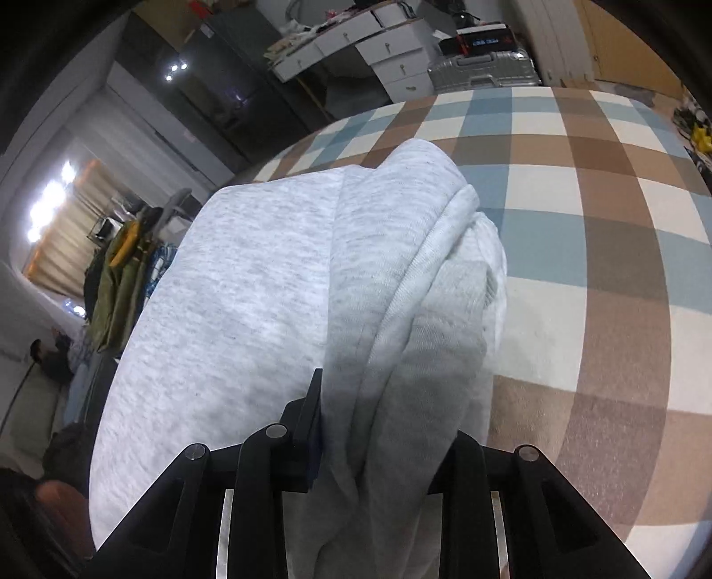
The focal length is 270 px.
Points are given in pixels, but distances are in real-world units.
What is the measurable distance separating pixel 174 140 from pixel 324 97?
6.168 ft

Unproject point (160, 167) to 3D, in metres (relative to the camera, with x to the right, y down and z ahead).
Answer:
(-2.326, -1.632, 2.255)

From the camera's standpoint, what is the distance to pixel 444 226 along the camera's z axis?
0.10 m

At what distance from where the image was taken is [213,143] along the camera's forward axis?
213.5 centimetres

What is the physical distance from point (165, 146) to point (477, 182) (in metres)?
3.49

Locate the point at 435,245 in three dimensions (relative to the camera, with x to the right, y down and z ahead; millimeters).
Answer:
(28, -23, 99)

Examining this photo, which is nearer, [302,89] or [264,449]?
[264,449]

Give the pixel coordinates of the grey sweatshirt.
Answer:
(267, 290)

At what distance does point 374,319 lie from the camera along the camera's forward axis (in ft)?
0.32

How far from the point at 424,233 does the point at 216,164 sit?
322.6cm

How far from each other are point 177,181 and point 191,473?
140.89 inches

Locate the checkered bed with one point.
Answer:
(601, 223)

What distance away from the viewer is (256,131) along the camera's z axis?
6.042ft

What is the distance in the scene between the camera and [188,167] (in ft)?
8.07

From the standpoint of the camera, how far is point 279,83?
1.36 m

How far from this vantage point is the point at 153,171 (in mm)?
2201

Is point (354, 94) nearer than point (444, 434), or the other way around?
point (444, 434)

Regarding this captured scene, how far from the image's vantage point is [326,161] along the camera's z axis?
383 mm

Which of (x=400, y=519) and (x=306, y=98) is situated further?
(x=306, y=98)
